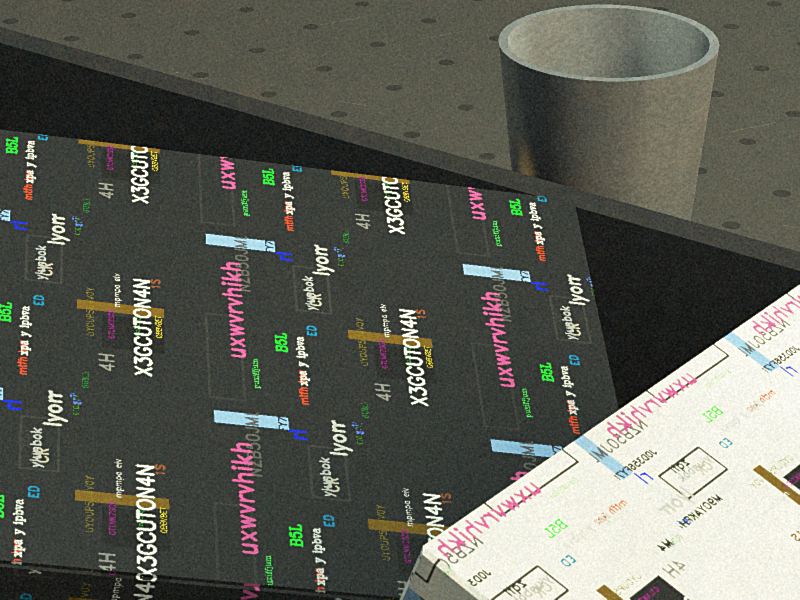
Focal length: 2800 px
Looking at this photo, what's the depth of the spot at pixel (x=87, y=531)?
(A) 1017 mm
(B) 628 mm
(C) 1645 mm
(B) 628 mm
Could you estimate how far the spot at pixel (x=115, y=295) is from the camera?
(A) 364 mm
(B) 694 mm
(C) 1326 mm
(B) 694 mm
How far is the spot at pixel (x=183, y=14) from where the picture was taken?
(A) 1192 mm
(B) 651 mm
(A) 1192 mm
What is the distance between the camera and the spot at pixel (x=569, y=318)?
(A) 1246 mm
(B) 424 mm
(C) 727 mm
(C) 727 mm
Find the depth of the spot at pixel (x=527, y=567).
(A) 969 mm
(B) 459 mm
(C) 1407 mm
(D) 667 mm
(B) 459 mm
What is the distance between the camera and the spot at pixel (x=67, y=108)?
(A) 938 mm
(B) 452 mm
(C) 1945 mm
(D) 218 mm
(A) 938 mm
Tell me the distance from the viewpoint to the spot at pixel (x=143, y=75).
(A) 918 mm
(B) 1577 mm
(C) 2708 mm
(A) 918 mm
